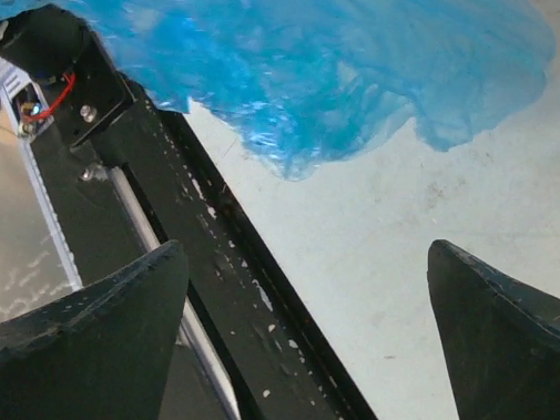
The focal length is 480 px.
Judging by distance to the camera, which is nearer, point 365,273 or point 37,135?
point 365,273

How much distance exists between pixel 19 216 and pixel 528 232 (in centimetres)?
40.5

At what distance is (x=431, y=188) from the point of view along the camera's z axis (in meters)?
0.287

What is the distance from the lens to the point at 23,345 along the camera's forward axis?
0.073 m

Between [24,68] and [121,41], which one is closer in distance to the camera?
[121,41]

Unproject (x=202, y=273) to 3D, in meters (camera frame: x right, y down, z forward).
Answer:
(-0.053, 0.043, 0.337)

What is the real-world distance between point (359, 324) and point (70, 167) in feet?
0.923

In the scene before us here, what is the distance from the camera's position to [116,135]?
0.407 meters

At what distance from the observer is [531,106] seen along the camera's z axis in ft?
0.900

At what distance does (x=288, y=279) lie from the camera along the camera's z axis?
1.022 ft

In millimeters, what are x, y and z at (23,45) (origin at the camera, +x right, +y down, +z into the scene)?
(-212, -137, 402)

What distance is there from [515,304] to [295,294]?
0.223 m

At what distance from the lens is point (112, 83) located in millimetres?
419

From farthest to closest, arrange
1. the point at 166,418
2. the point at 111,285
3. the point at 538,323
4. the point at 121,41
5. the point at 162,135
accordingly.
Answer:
1. the point at 162,135
2. the point at 166,418
3. the point at 121,41
4. the point at 111,285
5. the point at 538,323

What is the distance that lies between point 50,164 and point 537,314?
1.396 ft

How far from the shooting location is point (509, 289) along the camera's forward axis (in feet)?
0.322

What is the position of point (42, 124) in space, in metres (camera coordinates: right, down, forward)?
(-0.217, -0.079, 0.446)

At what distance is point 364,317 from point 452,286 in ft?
0.560

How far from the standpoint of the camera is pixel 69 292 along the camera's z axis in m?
0.381

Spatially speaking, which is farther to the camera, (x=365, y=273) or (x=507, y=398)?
(x=365, y=273)

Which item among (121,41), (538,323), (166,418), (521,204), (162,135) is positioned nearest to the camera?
(538,323)

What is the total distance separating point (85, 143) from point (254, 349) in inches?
9.27

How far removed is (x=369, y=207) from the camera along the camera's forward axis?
301 millimetres
